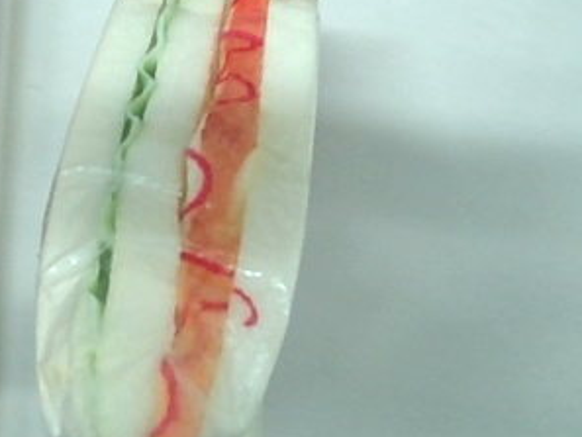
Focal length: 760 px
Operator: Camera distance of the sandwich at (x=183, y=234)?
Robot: Close to 138 mm.
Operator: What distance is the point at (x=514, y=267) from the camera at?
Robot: That's 294 mm.
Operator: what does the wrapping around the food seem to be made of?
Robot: it looks like thin, clear plastic.
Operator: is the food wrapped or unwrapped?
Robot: still wrapped
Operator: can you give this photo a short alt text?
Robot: a sandwich in clear wrap with green and orange fillings, against a plain pale background.
